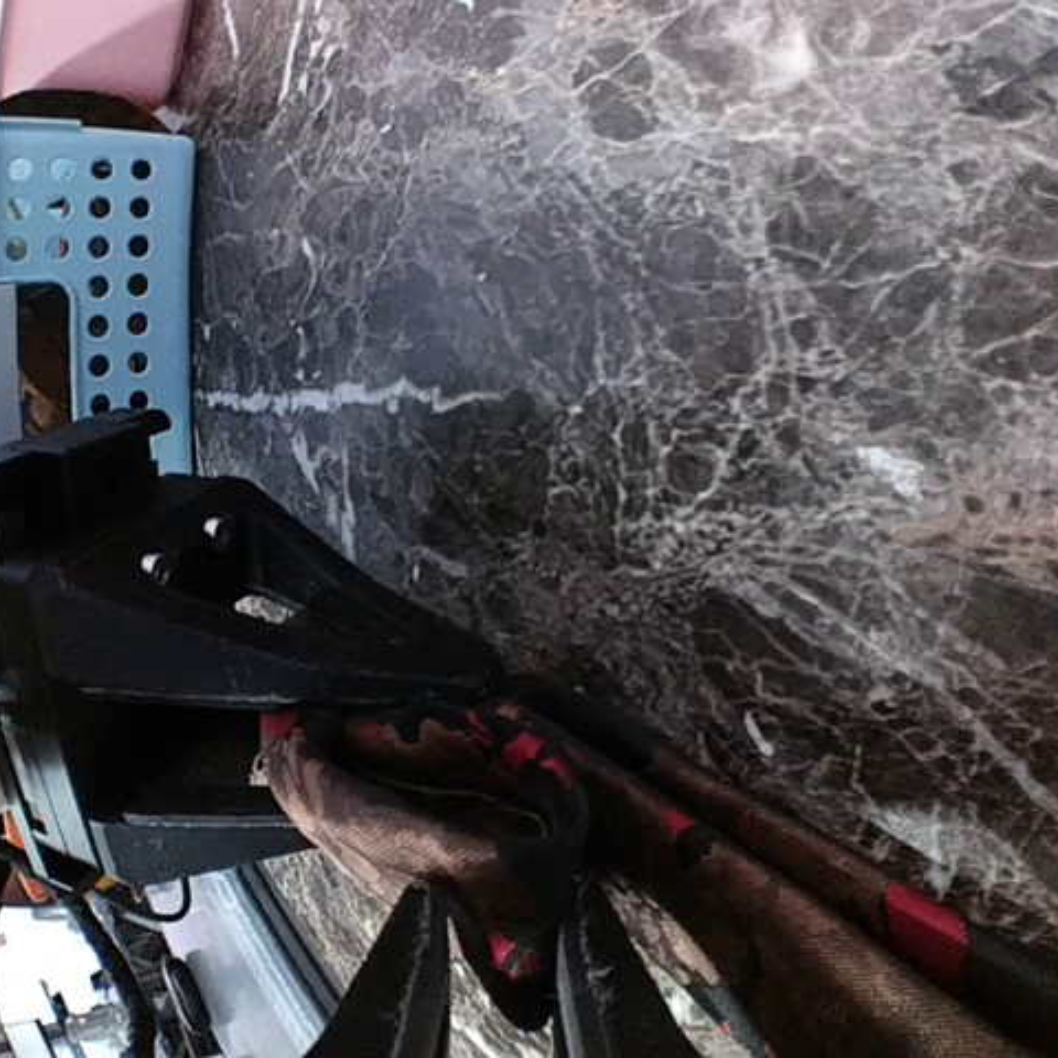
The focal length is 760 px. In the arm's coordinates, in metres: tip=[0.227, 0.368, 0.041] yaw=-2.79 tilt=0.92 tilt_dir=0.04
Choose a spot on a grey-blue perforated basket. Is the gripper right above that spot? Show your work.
Grey-blue perforated basket: pixel (84, 208)
Spot straight below the gripper: (620, 849)
Gap right in the image ≈ -0.217 m
Gap up in the image ≈ 0.139 m
Image right, in the arm's axes = (cos(yaw), sin(yaw)) = (cos(-2.79), sin(-2.79)) = (-0.939, -0.344)
Image up, in the arm's axes = (-sin(yaw), cos(yaw)) = (0.344, -0.939)
Move = gap right × image right + gap up × image up = -0.217 × (-0.939, -0.344) + 0.139 × (0.344, -0.939) = (0.252, -0.056) m
Goal = tip + move = (0.227, 0.368) + (0.252, -0.056) = (0.479, 0.312) m
Distance to move = √(0.252² + (-0.056)²) = 0.258 m
Lined up (within 0.02 m)? 0.258 ≥ 0.02, so no
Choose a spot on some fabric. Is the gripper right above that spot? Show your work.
Fabric: pixel (534, 792)
Spot straight below the gripper: (620, 849)
Gap right in the image ≈ -0.007 m
Gap up in the image ≈ 0.012 m
Image right, in the arm's axes = (cos(yaw), sin(yaw)) = (cos(-2.79), sin(-2.79)) = (-0.939, -0.344)
Image up, in the arm's axes = (-sin(yaw), cos(yaw)) = (0.344, -0.939)
Move = gap right × image right + gap up × image up = -0.007 × (-0.939, -0.344) + 0.012 × (0.344, -0.939) = (0.011, -0.009) m
Goal = tip + move = (0.227, 0.368) + (0.011, -0.009) = (0.238, 0.359) m
Distance to move = √(0.011² + (-0.009)²) = 0.014 m
Lined up (within 0.02 m)? 0.014 < 0.02, so yes
